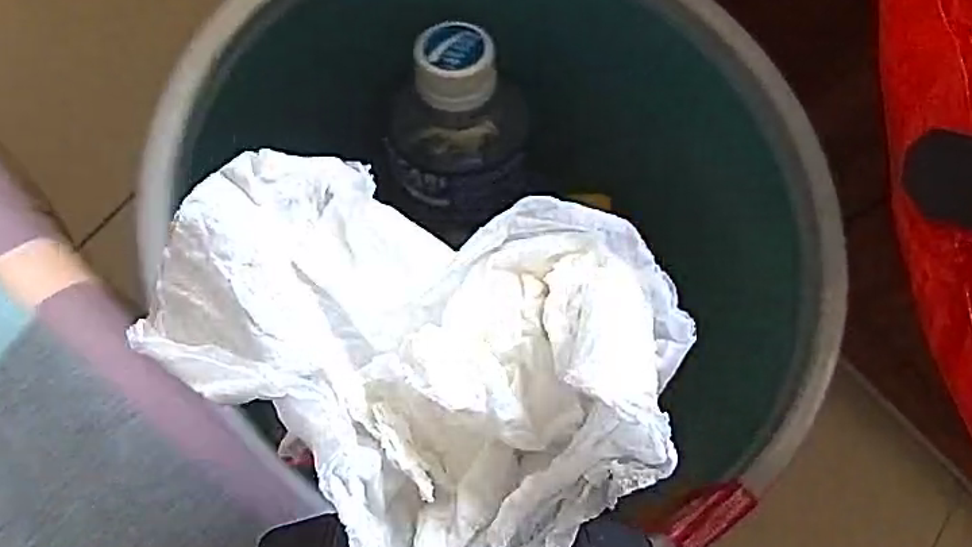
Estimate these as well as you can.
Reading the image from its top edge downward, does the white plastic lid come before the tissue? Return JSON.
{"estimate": "yes"}
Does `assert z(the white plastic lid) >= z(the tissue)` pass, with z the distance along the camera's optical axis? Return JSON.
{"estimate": "yes"}
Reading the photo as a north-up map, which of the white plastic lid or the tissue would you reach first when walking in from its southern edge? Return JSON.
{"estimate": "the tissue"}
